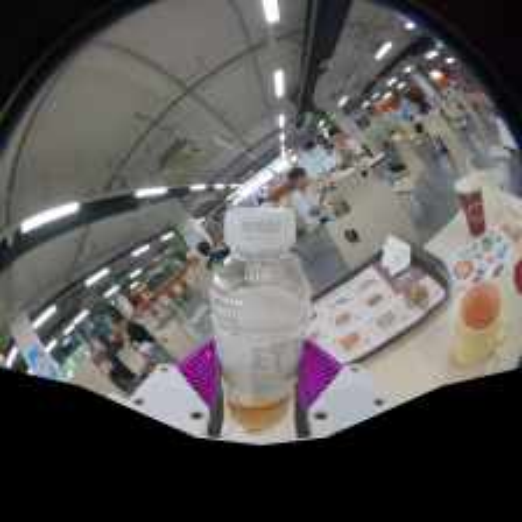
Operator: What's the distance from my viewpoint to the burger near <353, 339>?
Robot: 36.9 centimetres from the camera.
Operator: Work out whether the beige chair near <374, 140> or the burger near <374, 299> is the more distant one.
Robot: The beige chair is further away.
